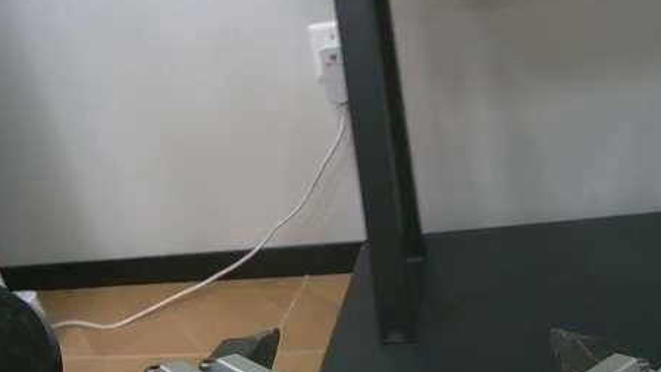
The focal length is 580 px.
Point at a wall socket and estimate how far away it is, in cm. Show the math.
Position in the image: (325, 36)
Endpoints: (322, 22), (332, 101)
Size in the image = sqrt((332 - 322)**2 + (101 - 22)**2) = 80 px
Actual size ~ 12.1 cm
Depth = focal length * actual size / size in the image = 580 * 12.1 / 80 = 87.7 cm
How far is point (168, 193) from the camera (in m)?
1.054
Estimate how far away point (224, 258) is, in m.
1.080
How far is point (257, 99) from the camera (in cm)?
95.7
